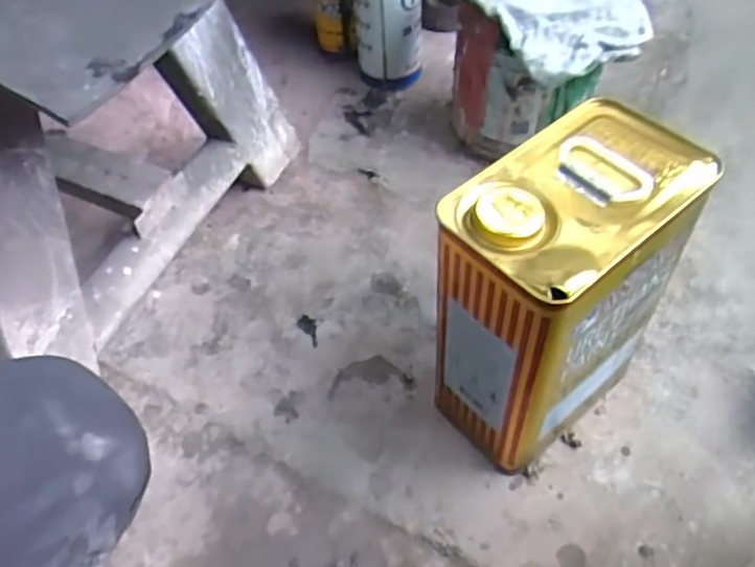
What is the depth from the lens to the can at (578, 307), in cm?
50.8
